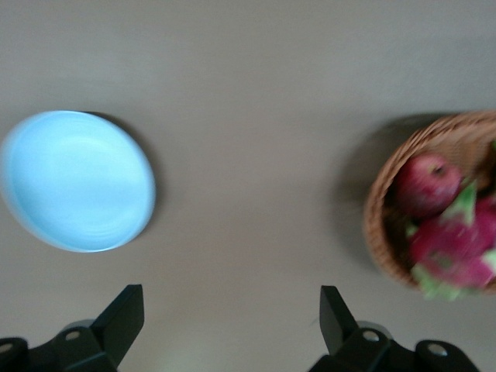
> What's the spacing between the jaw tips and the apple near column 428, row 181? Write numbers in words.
twelve inches
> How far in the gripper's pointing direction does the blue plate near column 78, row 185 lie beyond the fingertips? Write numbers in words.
ten inches
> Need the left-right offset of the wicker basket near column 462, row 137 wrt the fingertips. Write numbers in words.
eleven inches to the right
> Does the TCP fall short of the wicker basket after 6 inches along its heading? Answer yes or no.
yes
